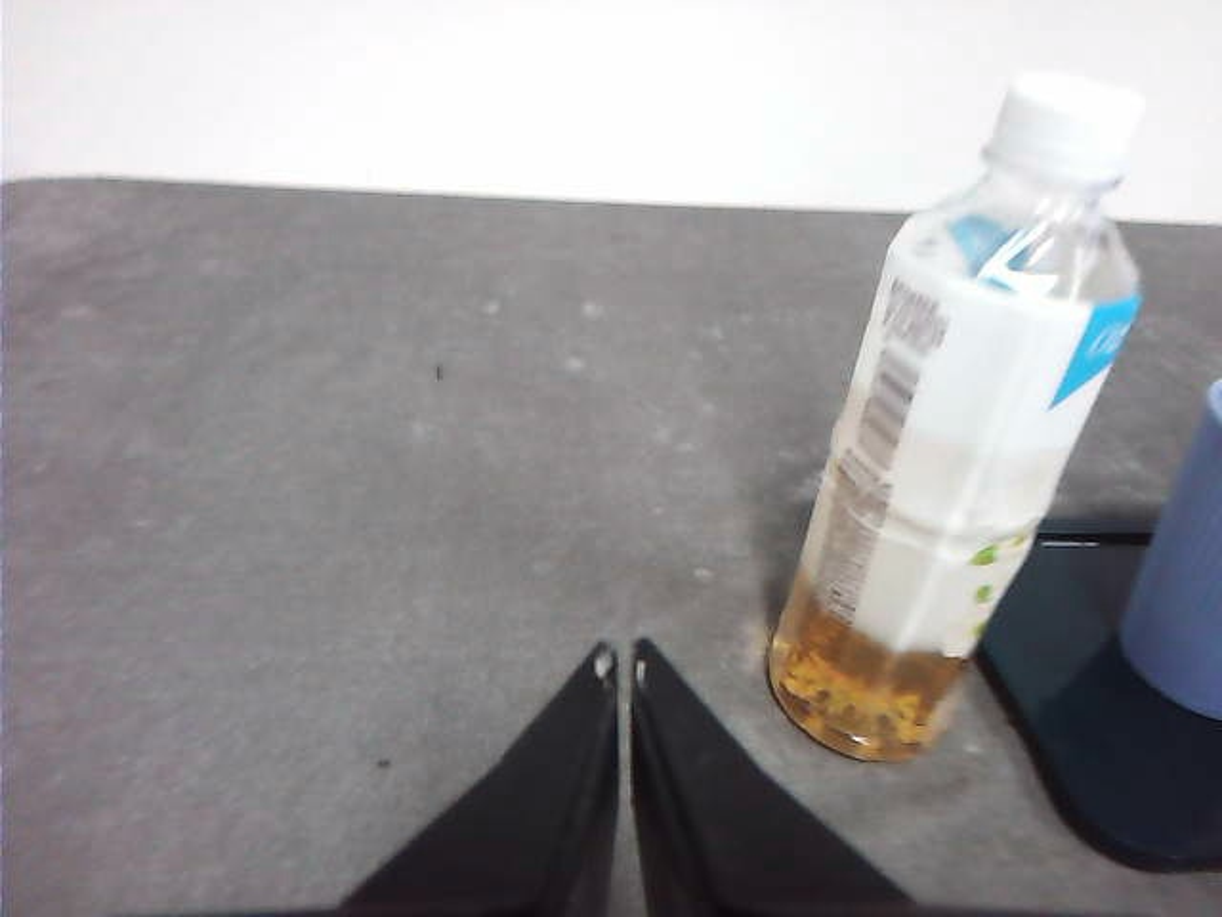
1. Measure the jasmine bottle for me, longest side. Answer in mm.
approximately 211 mm
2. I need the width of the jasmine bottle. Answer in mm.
approximately 60 mm
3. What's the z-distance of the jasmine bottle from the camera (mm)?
approximately 221 mm
